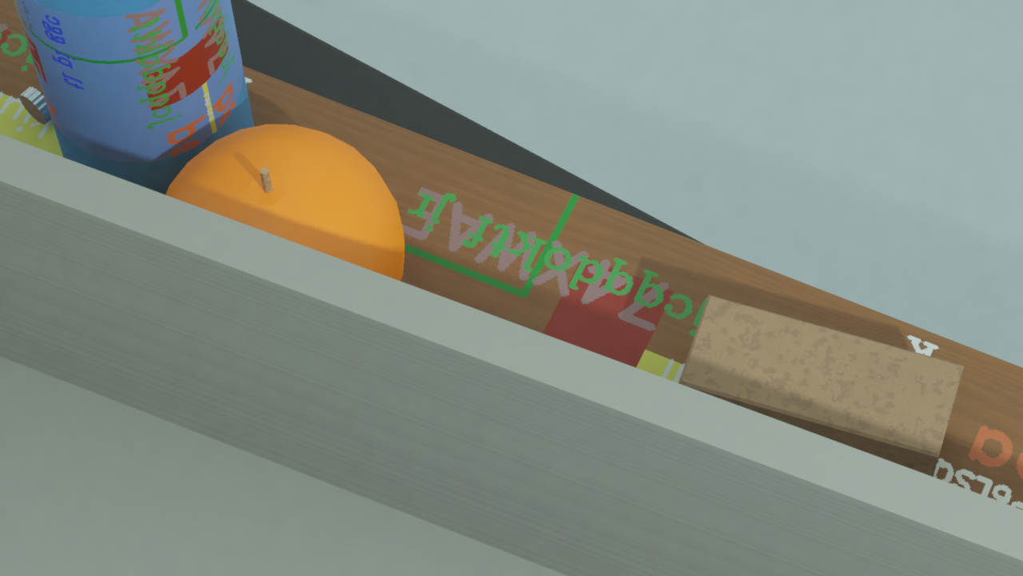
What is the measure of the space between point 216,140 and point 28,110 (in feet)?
0.263

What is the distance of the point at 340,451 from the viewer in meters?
0.767

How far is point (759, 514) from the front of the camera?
27.10 inches

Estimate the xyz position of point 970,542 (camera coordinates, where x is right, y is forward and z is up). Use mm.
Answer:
(111, 653, -61)

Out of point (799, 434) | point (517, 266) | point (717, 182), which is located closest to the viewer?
point (799, 434)

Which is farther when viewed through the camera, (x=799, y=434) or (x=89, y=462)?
(x=89, y=462)

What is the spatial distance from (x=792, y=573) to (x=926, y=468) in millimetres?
69

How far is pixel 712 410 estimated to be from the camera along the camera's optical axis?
670mm

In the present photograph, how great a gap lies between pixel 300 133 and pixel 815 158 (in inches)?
44.11

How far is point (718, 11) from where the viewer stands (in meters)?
1.930

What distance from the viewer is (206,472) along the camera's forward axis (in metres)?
0.794

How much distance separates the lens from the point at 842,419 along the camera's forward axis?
756 mm

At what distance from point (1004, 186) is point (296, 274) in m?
1.229

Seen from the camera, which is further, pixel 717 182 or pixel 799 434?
pixel 717 182

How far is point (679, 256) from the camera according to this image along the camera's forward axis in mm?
830

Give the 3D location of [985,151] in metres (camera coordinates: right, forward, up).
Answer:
(0.328, 1.869, 0.094)

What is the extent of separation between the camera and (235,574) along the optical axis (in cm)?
77.8

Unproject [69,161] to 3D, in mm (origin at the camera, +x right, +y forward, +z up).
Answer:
(-116, 709, 33)

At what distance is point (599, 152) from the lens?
187.5 cm

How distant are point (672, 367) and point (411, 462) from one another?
0.099 m

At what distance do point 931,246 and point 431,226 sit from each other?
3.423ft

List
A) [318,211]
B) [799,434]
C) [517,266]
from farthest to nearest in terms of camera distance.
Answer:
[517,266] → [318,211] → [799,434]

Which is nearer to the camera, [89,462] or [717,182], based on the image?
[89,462]
